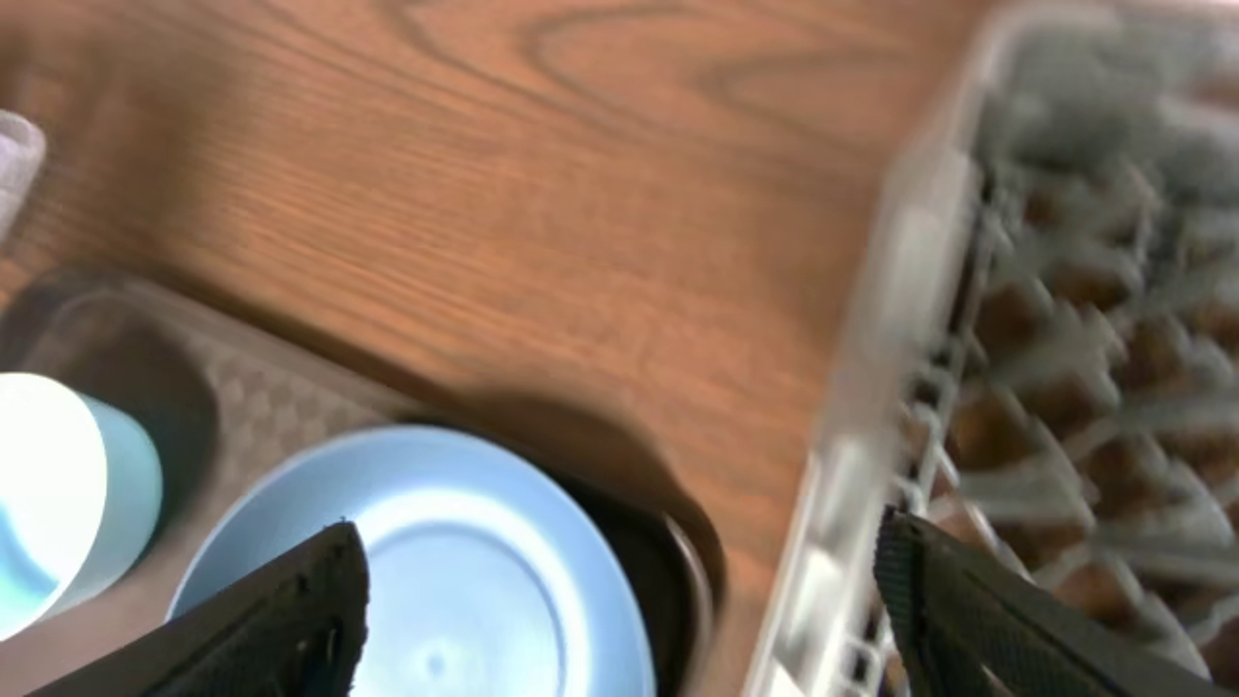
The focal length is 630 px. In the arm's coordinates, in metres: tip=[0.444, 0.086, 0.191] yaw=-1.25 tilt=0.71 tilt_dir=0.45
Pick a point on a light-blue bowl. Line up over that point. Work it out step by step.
Light-blue bowl: pixel (500, 616)
Going straight down, the gripper lands at: (663, 542)
Error right in the image ~ -0.075 m
Error up in the image ~ -0.033 m
Image right, in the arm's axes = (cos(yaw), sin(yaw)) = (cos(-1.25), sin(-1.25)) = (0.315, -0.949)
Image up, in the arm's axes = (-sin(yaw), cos(yaw)) = (0.949, 0.315)
Move = error right * image right + error up * image up = -0.075 * (0.315, -0.949) + (-0.033) * (0.949, 0.315) = (-0.055, 0.061) m
New position = tip + move = (0.444, 0.086) + (-0.055, 0.061) = (0.389, 0.147) m
Distance to move = sqrt((-0.055)**2 + 0.061**2) = 0.082 m
Lined up before the move (within 0.02 m)? 0.082 >= 0.02, so no
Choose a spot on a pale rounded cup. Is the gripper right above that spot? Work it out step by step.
Pale rounded cup: pixel (109, 500)
Going straight down, the gripper lands at: (663, 542)
Error right in the image ~ -0.245 m
Error up in the image ~ 0.016 m
Image right, in the arm's axes = (cos(yaw), sin(yaw)) = (cos(-1.25), sin(-1.25)) = (0.315, -0.949)
Image up, in the arm's axes = (-sin(yaw), cos(yaw)) = (0.949, 0.315)
Move = error right * image right + error up * image up = -0.245 * (0.315, -0.949) + 0.016 * (0.949, 0.315) = (-0.062, 0.238) m
New position = tip + move = (0.444, 0.086) + (-0.062, 0.238) = (0.382, 0.324) m
Distance to move = sqrt((-0.062)**2 + 0.238**2) = 0.246 m
Lined up (within 0.02 m)? 0.246 >= 0.02, so no
